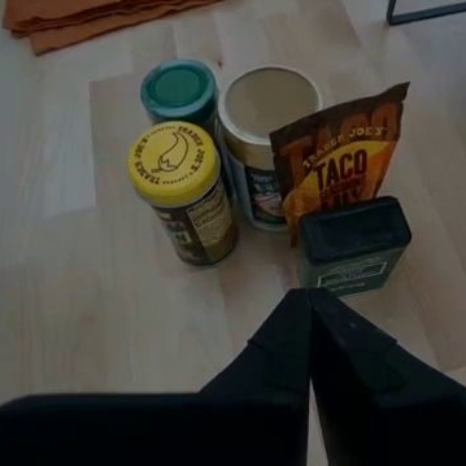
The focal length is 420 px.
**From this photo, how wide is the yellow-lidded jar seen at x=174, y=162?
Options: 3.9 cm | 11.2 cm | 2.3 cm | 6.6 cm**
3.9 cm

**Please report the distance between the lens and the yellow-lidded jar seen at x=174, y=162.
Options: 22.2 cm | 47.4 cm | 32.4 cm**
22.2 cm

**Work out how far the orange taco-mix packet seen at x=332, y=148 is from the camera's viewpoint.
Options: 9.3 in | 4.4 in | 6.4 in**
9.3 in

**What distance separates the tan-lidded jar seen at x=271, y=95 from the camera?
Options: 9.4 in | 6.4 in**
9.4 in

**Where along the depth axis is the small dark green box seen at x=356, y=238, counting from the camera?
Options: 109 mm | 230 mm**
230 mm

